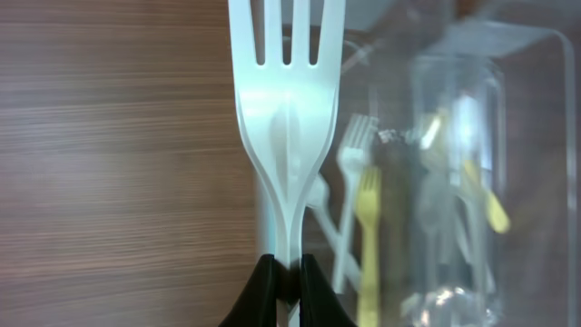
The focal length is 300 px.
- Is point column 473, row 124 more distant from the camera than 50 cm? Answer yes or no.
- No.
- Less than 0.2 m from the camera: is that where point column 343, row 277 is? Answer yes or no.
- No.
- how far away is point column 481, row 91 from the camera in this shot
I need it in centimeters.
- Approximately 31.9 cm.
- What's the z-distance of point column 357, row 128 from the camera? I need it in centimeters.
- The depth is 29.0 cm.
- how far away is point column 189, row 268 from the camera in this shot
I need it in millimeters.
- I'd estimate 260 mm.
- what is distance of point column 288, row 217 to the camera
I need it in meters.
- Close to 0.086 m.
